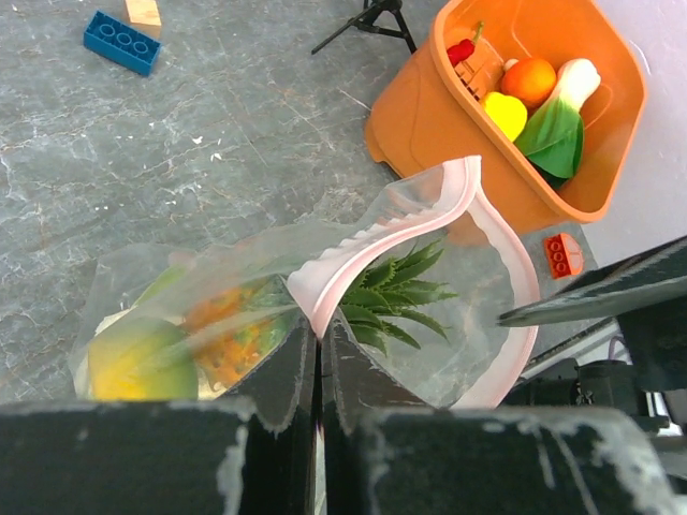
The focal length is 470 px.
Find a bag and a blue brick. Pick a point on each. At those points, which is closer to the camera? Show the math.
Bag: at (396, 278), depth ≈ 24.1 cm
Blue brick: at (115, 40), depth ≈ 44.2 cm
Comparison: 24.1 < 44.2
Answer: bag
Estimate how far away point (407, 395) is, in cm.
8.1
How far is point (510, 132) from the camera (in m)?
0.61
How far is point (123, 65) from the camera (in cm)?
45.8
